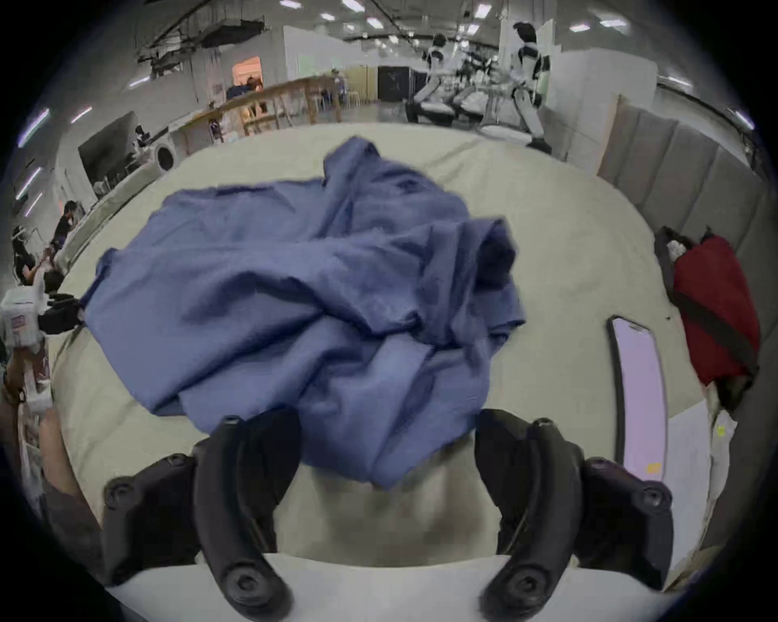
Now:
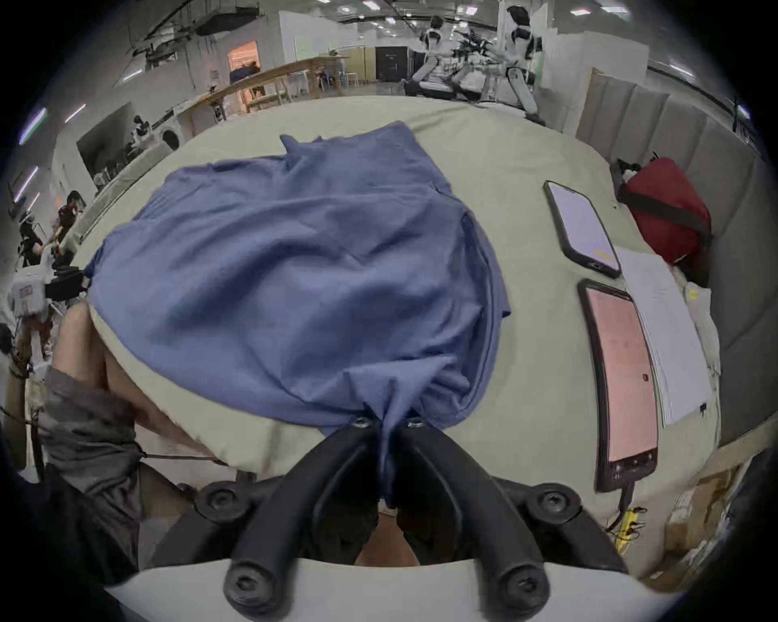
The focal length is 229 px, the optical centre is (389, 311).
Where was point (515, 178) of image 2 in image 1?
[576, 329]
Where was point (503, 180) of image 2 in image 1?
[560, 346]
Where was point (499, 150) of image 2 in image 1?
[543, 240]
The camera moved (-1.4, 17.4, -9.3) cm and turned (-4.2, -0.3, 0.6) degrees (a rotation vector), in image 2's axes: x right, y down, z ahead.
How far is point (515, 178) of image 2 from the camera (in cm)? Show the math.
Match in image 1: (576, 329)
Lens distortion: too large to triangulate
Depth ≈ 23.6 cm
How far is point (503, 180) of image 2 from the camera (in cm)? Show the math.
Match in image 1: (560, 346)
Lens distortion: too large to triangulate
Depth ≈ 23.0 cm
